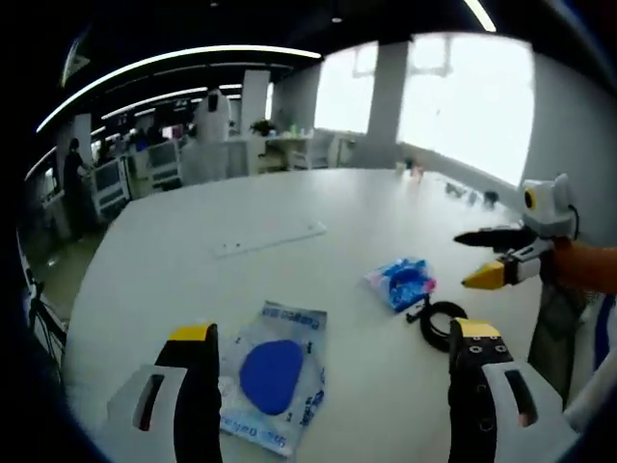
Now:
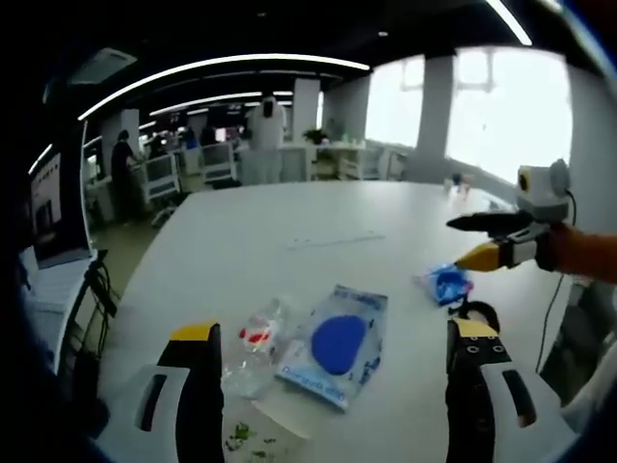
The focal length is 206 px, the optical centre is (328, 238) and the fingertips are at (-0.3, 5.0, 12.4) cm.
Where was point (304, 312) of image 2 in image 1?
[228, 338]
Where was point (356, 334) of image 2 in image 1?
[292, 363]
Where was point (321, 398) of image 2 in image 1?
[257, 446]
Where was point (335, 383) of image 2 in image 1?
[273, 425]
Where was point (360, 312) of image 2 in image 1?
[294, 334]
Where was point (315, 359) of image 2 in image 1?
[247, 397]
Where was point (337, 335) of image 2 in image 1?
[270, 366]
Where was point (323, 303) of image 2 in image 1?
[250, 326]
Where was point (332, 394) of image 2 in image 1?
[270, 441]
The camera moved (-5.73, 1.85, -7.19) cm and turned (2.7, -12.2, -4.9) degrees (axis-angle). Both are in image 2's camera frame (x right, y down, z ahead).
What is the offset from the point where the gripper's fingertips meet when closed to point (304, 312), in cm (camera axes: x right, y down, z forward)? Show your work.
Match in image 1: (228, 338)
Lens distortion: too large to triangulate
Estimated depth ~ 34.0 cm
Right of the camera ~ -4.2 cm
Down from the camera ~ 12.9 cm
Offset = (right, down, depth) - fingertips = (-4.2, 12.9, 34.0) - (-0.3, 5.0, 12.4) = (-3.9, 7.9, 21.6) cm
Would the fingertips close on that exact spot? no
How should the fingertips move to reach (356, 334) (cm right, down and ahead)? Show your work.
Match in image 1: (292, 363)
Lens distortion: too large to triangulate
Estimated depth ~ 29.9 cm
Right of the camera ~ 4.4 cm
Down from the camera ~ 15.3 cm
Offset = (right, down, depth) - fingertips = (4.4, 15.3, 29.9) - (-0.3, 5.0, 12.4) = (4.7, 10.3, 17.5) cm
Would the fingertips close on that exact spot? no
